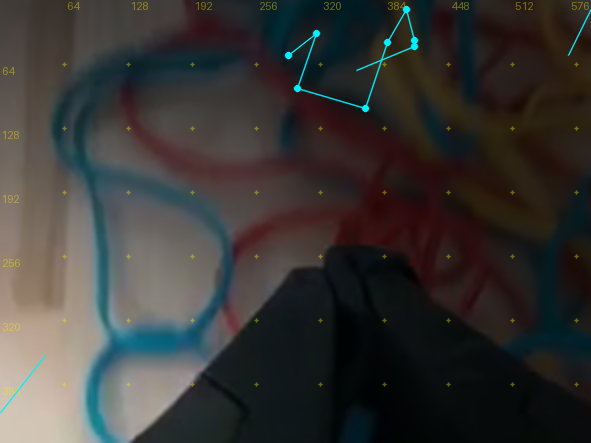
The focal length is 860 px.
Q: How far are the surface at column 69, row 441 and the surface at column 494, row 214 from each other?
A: 10 cm
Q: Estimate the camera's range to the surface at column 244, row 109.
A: 21 cm
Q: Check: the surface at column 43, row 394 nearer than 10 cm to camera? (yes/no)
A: no
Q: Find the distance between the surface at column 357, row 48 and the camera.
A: 22 cm
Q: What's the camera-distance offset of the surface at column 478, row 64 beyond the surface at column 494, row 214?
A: 3 cm
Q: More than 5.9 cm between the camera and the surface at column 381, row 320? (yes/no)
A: yes
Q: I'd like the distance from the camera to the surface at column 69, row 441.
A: 17 cm
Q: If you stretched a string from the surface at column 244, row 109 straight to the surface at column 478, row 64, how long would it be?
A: 6 cm
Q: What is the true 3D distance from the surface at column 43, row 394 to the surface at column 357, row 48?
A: 11 cm
